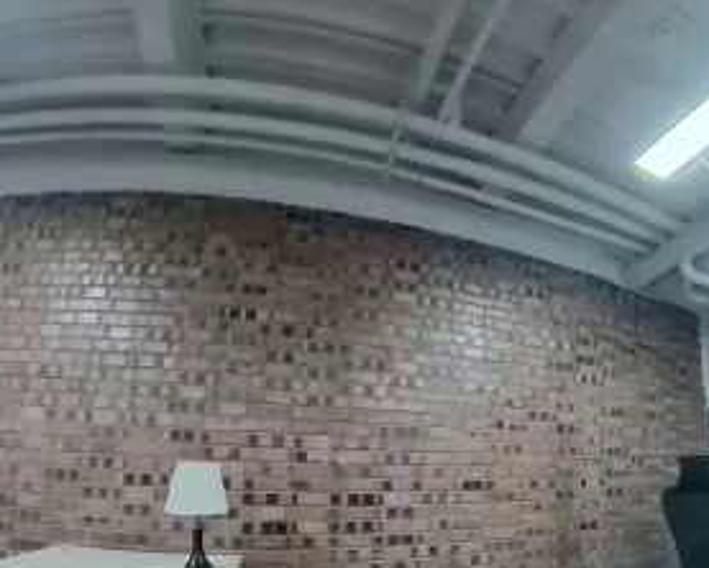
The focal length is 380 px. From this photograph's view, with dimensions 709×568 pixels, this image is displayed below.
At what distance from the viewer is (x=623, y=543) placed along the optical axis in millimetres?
1419

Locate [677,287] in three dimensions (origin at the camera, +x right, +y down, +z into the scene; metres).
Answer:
(2.148, -0.140, 2.117)

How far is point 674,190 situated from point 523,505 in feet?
7.48

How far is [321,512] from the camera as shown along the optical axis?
1.45 metres

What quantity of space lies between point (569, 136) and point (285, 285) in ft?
5.63

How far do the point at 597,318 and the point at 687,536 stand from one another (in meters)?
1.40

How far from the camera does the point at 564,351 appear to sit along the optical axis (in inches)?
75.83

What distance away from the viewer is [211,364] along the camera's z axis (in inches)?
67.12

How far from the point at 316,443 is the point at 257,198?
4.050 ft

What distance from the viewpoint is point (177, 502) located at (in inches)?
45.97

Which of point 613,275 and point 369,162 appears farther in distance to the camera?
point 613,275

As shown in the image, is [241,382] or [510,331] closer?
[241,382]

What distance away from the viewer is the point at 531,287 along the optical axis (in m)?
2.08

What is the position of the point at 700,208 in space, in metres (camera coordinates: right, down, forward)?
(2.291, -0.744, 2.120)

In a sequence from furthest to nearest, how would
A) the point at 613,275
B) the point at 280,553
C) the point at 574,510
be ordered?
the point at 613,275
the point at 574,510
the point at 280,553

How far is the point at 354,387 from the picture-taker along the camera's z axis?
1.71 m

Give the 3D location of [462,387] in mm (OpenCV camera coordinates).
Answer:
(501, 482, 1764)

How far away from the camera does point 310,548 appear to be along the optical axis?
137.8 centimetres

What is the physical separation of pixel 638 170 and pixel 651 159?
0.87 m

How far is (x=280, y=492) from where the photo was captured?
1480 mm

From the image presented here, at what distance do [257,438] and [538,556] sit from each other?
57.21 inches

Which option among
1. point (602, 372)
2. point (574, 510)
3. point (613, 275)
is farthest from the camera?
point (613, 275)
